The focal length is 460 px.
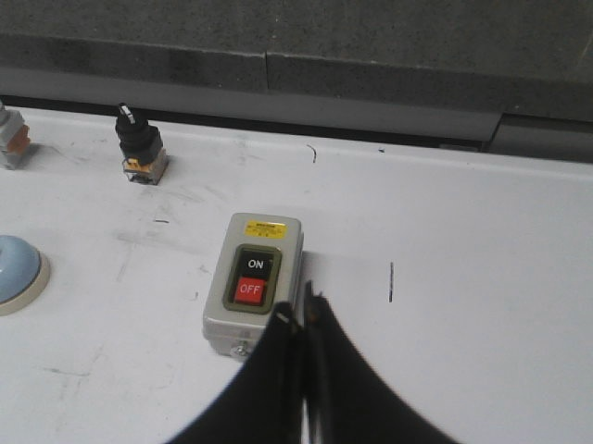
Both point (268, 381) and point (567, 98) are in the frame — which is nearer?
point (268, 381)

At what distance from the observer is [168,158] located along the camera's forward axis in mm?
459

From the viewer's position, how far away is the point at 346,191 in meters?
0.43

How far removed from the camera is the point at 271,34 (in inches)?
16.93

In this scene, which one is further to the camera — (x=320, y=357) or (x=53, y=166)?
(x=53, y=166)

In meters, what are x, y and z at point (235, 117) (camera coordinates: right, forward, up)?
(-0.062, 0.489, 0.101)

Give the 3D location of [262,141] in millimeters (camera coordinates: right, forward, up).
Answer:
(-32, 475, 72)

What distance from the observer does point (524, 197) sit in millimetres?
428

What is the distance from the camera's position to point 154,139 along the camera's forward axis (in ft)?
1.36

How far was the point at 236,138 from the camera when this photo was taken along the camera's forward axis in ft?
1.57

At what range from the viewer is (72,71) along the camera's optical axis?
0.46m

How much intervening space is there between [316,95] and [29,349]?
320 millimetres

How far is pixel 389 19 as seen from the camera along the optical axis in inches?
17.63

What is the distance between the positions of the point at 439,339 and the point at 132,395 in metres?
0.22

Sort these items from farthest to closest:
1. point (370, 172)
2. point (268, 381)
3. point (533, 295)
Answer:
point (370, 172)
point (533, 295)
point (268, 381)

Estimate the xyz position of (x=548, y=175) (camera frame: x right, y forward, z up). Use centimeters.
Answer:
(24.8, 44.9, 3.5)

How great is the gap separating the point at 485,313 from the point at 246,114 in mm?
298

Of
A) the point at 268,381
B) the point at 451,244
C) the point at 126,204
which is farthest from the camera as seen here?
the point at 126,204

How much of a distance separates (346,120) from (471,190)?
141 millimetres

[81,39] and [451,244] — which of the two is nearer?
[451,244]

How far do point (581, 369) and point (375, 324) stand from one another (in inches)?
5.72

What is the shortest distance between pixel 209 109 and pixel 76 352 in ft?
0.88

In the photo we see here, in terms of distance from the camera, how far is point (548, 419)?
304 mm
